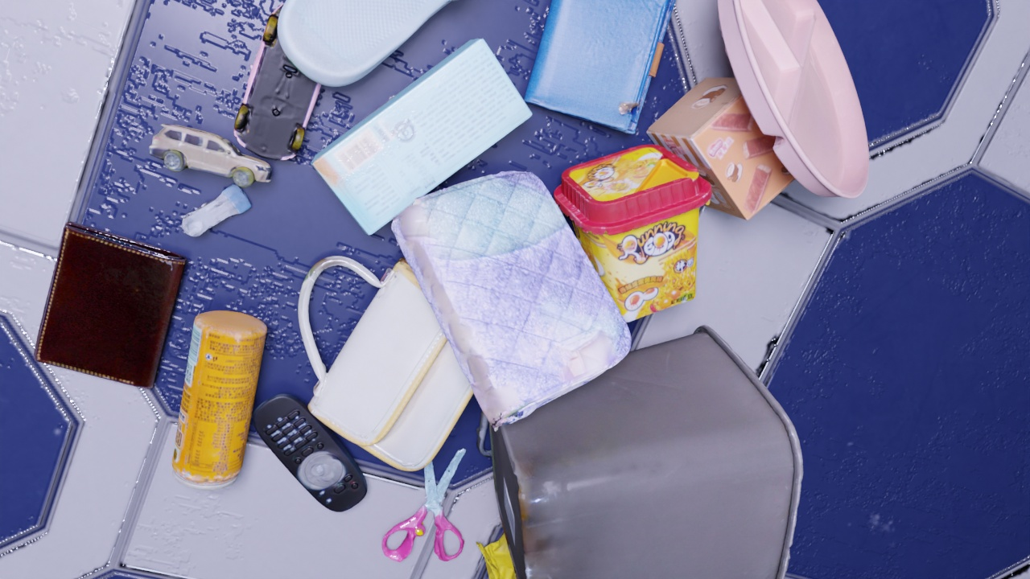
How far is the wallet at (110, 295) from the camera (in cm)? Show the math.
Opposite edges: (126, 238), (90, 374)
Real size ≈ 11.6 cm
Apparent size = √((126 − 90)² + (374 − 238)²) = 141 px
Focal length ≈ 740 px
Depth = focal length × real size / apparent size = 740 × 11.6 / 141 = 60.9 cm
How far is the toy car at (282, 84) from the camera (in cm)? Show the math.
Opposite edges: (280, 8), (237, 141)
Real size ≈ 11.0 cm
Apparent size = √((280 − 237)² + (141 − 8)²) = 140 px
Depth = focal length × real size / apparent size = 740 × 11.0 / 140 = 58.1 cm
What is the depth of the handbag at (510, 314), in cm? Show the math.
Opposite edges: (461, 183), (567, 393)
Real size ≈ 19.4 cm
Apparent size = √((567 − 461)² + (393 − 183)²) = 235 px
Depth = focal length × real size / apparent size = 740 × 19.4 / 235 = 61.1 cm
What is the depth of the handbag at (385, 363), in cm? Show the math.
Opposite edges: (319, 260), (423, 468)
Real size ≈ 20.4 cm
Apparent size = √((423 − 319)² + (468 − 260)²) = 233 px
Depth = focal length × real size / apparent size = 740 × 20.4 / 233 = 64.8 cm
